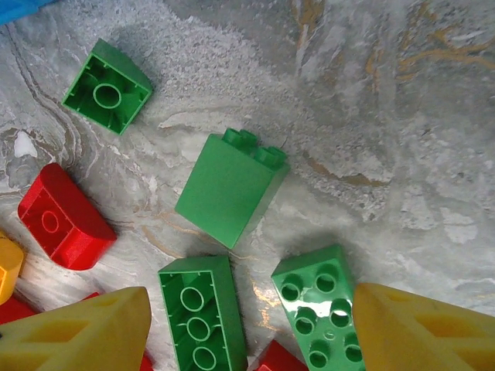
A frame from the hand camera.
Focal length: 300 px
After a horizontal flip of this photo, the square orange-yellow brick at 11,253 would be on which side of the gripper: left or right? Right.
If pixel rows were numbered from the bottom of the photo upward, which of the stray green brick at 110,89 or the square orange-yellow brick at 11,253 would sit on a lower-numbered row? The square orange-yellow brick.
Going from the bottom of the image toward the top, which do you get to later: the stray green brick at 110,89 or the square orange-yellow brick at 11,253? The stray green brick.
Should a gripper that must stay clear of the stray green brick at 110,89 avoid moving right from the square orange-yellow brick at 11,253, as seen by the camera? Yes.
